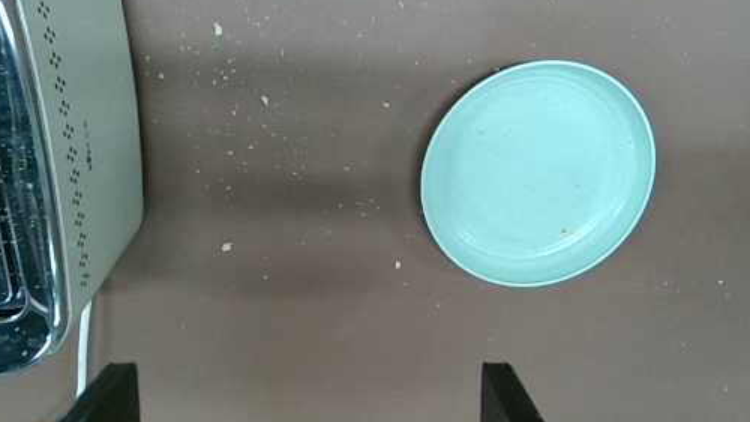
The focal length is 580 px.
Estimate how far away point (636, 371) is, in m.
0.58
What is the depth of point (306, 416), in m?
0.57
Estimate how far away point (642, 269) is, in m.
0.54
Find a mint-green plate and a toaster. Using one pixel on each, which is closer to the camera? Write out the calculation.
Mint-green plate: pixel (542, 159), depth ~ 49.7 cm
Toaster: pixel (5, 186), depth ~ 28.8 cm
Compare the depths: 28.8 < 49.7
Closer to the camera: toaster
